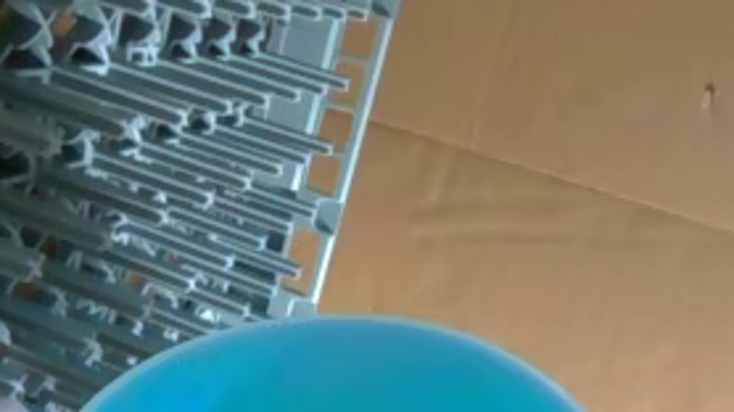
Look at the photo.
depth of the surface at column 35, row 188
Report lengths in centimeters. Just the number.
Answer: 44.5
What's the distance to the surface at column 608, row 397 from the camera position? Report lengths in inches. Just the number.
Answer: 34.3
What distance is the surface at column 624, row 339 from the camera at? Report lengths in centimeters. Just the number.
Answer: 85.9
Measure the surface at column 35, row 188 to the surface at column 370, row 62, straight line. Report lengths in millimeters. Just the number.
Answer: 335
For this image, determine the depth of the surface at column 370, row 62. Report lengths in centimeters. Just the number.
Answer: 70.8
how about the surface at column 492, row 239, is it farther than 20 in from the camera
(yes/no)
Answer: Yes.
